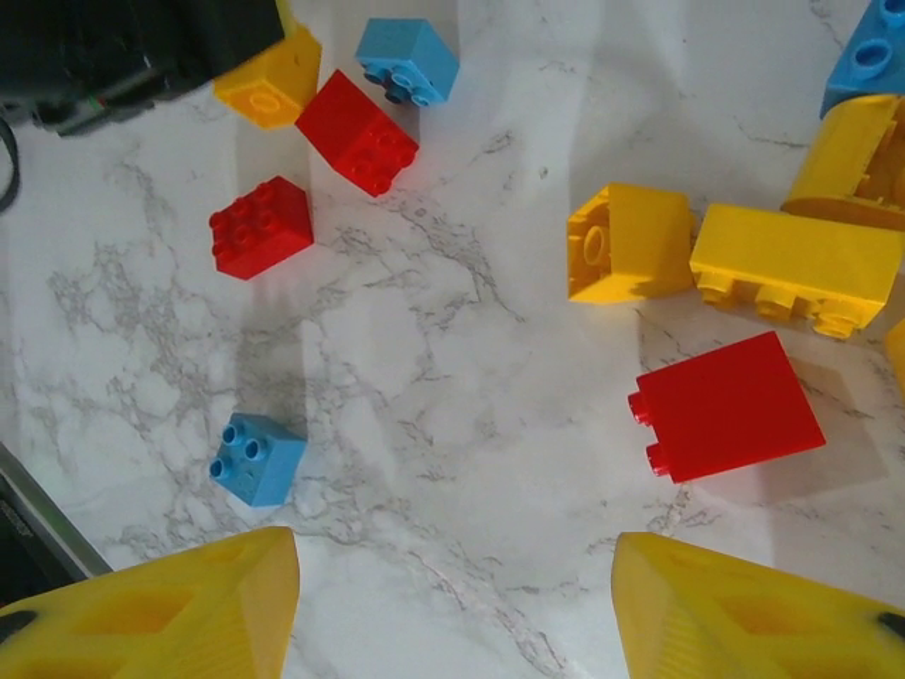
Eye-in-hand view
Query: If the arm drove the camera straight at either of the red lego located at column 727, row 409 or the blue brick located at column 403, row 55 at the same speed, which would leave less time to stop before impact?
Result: The red lego.
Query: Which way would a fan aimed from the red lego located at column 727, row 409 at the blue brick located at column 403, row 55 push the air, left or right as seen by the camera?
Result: Left.
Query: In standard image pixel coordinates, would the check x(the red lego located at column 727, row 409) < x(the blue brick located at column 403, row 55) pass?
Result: No.
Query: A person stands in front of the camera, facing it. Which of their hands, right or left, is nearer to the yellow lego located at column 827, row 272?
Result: Left.
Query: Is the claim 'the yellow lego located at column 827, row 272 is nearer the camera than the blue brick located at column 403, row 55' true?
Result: Yes.
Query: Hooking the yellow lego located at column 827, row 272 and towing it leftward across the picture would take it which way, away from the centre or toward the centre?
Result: Toward the centre.
